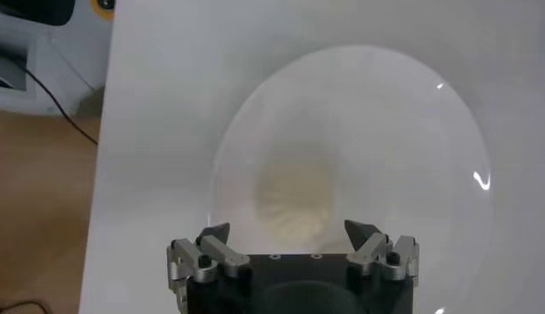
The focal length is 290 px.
The camera sees the spot at <75, 154> at a depth of 88.3 cm.
Along the camera's viewing axis, the spot at <66, 209> is 89.2 cm out.
Measured in 3D, the distance from the plate at pixel <395, 127> to the baozi at pixel <295, 199> is 13.4 cm.
